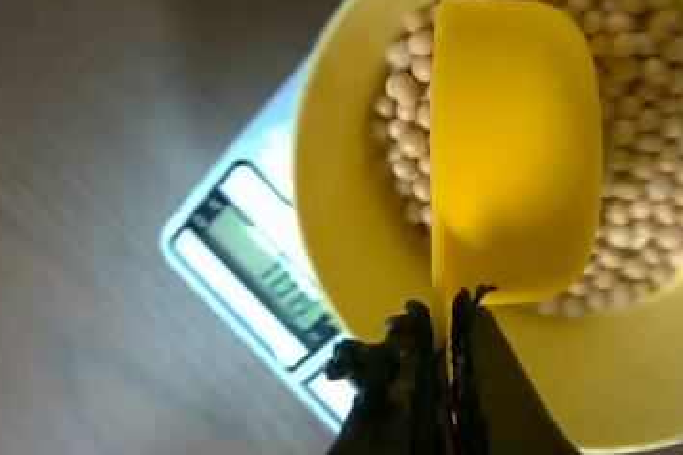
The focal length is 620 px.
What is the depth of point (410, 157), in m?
0.16
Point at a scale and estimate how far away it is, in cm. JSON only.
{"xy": [232, 243], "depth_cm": 22.4}
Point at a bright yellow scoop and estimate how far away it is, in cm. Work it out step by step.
Position in the image: (517, 104)
Opposite edges: (517, 0), (517, 301)
Apparent size = 301 − 0 = 301 px
Actual size ≈ 5.8 cm
Depth = focal length × actual size ÷ apparent size = 620 × 5.8 ÷ 301 = 11.9 cm
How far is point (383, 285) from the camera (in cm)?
15.7
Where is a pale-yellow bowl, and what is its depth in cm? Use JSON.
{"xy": [653, 371], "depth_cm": 14.9}
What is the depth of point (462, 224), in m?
0.11
